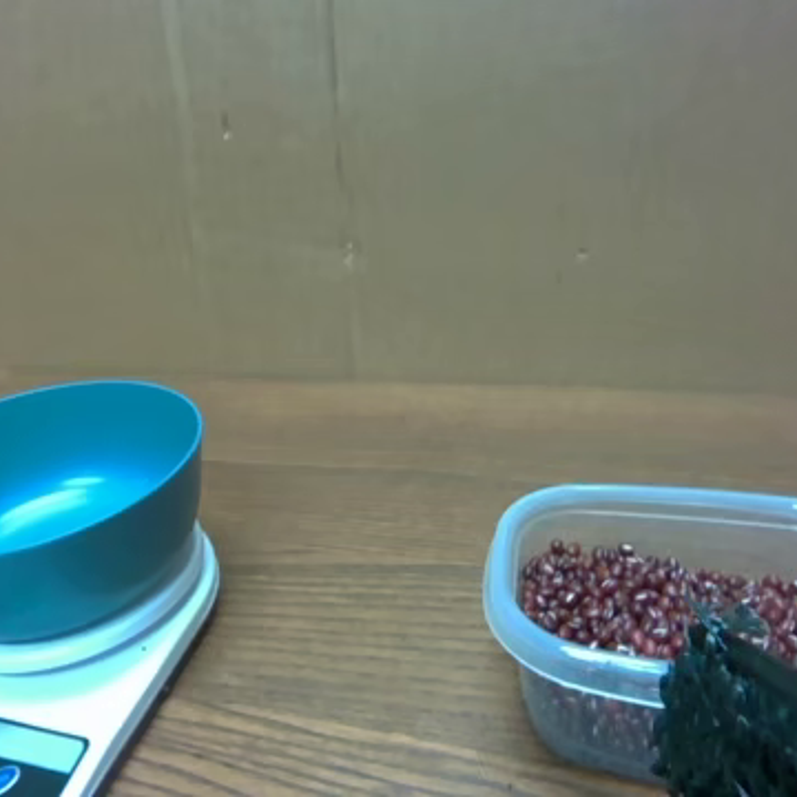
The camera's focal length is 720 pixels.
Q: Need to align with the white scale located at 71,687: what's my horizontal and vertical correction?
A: left: 11.5 centimeters and down: 17.8 centimeters
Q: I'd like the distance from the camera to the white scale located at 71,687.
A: about 31.7 centimeters
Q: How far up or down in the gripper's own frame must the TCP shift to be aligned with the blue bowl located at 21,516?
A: down: 16.2 centimeters
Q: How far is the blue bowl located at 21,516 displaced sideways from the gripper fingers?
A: left: 17.8 centimeters
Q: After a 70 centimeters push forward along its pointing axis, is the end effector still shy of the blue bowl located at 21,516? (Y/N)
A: N
